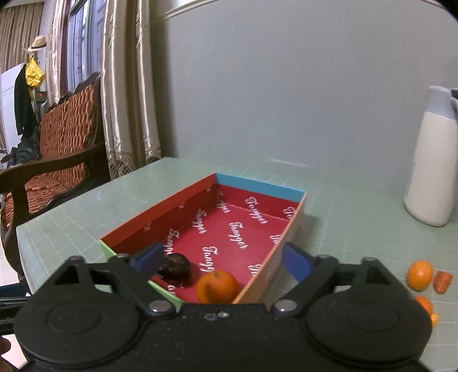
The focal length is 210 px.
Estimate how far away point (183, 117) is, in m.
0.683
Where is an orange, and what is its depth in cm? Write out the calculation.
Pixel: (217, 287)
Edge pixels: (195, 286), (240, 286)
Apparent span = 240 − 195 = 45 px
Actual span ≈ 4.2 cm
Depth = focal length × actual span / apparent span = 210 × 4.2 / 45 = 19.6 cm
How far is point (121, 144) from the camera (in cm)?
66.1
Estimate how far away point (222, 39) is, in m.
0.496
